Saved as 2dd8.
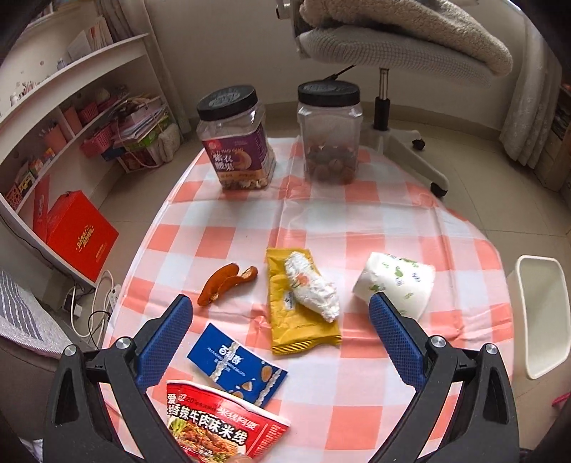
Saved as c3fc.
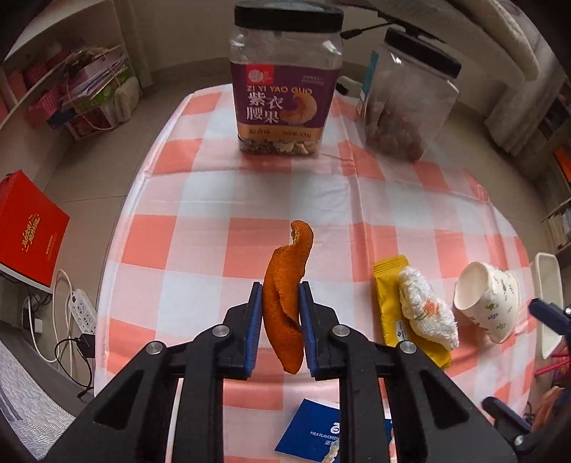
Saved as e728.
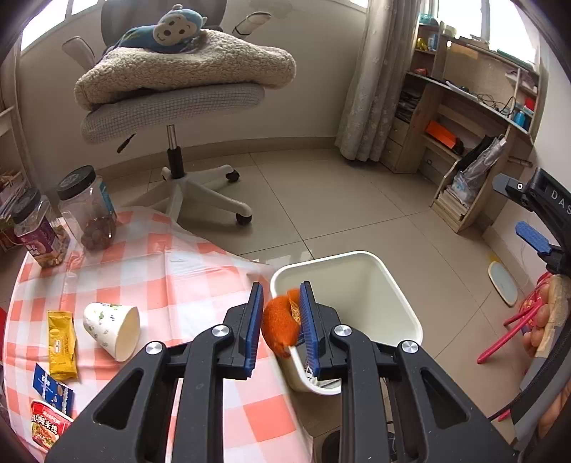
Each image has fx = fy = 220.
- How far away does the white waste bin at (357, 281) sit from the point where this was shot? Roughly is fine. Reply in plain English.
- The picture puts the white waste bin at (357, 281) at a depth of 45cm.
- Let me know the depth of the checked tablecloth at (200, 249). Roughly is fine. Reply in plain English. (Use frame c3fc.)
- In camera coordinates, the checked tablecloth at (200, 249) has a depth of 19cm.
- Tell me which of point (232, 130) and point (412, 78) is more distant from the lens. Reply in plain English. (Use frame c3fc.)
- Between point (232, 130) and point (412, 78), the greater distance from the camera belongs to point (232, 130).
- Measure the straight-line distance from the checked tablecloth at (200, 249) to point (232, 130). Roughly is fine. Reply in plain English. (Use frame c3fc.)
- From the checked tablecloth at (200, 249) to point (232, 130) it is 17cm.
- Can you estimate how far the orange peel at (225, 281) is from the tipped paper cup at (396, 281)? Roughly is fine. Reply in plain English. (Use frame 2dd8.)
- A straight line from the tipped paper cup at (396, 281) to the orange peel at (225, 281) would be 20cm long.
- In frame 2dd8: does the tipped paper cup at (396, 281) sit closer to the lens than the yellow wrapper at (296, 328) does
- yes
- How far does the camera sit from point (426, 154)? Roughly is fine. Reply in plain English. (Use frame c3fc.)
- Point (426, 154) appears at a camera distance of 26cm.
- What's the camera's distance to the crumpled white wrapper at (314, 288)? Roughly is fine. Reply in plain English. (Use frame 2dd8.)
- The camera's distance to the crumpled white wrapper at (314, 288) comes out to 23cm.
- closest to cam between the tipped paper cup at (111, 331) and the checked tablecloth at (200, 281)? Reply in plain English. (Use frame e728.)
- Of the tipped paper cup at (111, 331) and the checked tablecloth at (200, 281), the lower depth value goes to the tipped paper cup.
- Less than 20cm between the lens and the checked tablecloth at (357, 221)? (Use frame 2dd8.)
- no
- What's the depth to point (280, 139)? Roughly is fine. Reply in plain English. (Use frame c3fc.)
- From where the picture was taken, point (280, 139) is about 22cm away.
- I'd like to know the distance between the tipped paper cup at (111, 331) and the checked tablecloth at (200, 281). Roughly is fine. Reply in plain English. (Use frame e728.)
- The distance separating the tipped paper cup at (111, 331) and the checked tablecloth at (200, 281) is roughly 17cm.
